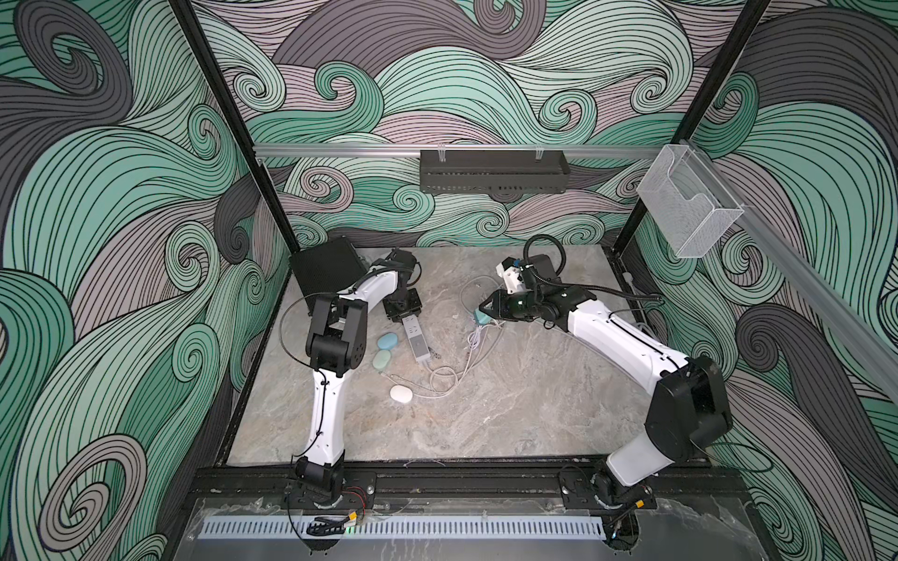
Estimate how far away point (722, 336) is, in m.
0.82
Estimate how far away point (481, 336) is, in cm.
98.8
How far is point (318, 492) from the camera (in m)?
0.68
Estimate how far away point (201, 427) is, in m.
0.79
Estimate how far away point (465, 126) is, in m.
0.93
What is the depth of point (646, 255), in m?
1.12
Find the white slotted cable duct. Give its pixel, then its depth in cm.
(213, 529), 70.7 cm
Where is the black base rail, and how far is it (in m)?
(380, 484), 0.764 m
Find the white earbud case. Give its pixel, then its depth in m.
(401, 393), 0.878 m
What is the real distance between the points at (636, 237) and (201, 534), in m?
1.43
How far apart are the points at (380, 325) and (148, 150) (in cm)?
66.0
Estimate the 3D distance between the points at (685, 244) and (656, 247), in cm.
28.7
